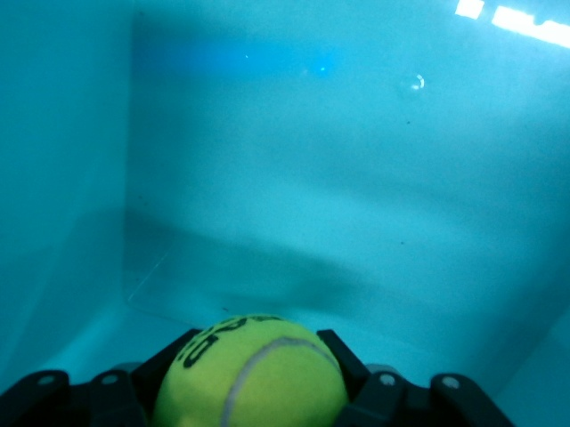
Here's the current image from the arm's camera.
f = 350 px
How far from the spot at pixel (321, 108) is the spot at pixel (378, 406) in centimeters? Round it. Leave out the unit. 11
Looking at this photo, is the spot at pixel (378, 406) farther from the camera than the spot at pixel (195, 112)? (yes/no) No
The spot at pixel (205, 78) is how far from the camera in centimeters? Round it. Leave out the unit. 14
Estimate, in the real 3D scene, the distance from the spot at pixel (484, 139) to the spot at pixel (195, 112). In centimeters, please. Round it. Leave out the unit. 12
